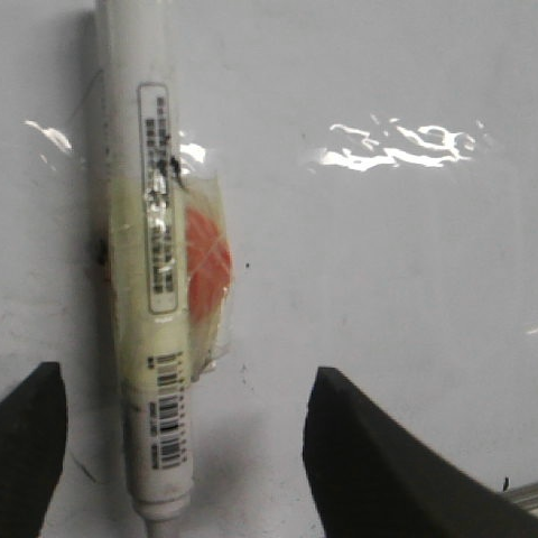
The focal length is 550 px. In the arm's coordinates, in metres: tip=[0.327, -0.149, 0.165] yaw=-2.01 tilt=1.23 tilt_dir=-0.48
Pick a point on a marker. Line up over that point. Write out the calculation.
Marker: at (150, 269)
Where the gripper would land: (188, 408)
Offset right in the picture ≈ -0.012 m
Offset up in the picture ≈ 0.016 m
Picture right, in the arm's axes = (cos(yaw), sin(yaw)) = (cos(-2.01), sin(-2.01)) = (-0.425, -0.905)
Picture up, in the arm's axes = (-sin(yaw), cos(yaw)) = (0.905, -0.425)
Move = offset right · picture right + offset up · picture up = -0.012 · (-0.425, -0.905) + 0.016 · (0.905, -0.425) = (0.020, 0.004) m
Goal = tip + move = (0.327, -0.149) + (0.020, 0.004) = (0.347, -0.145) m
Distance to move = √(0.020² + 0.004²) = 0.02040 m
Lined up before moving (within 0.02 m)? 0.02040 ≥ 0.02, so no
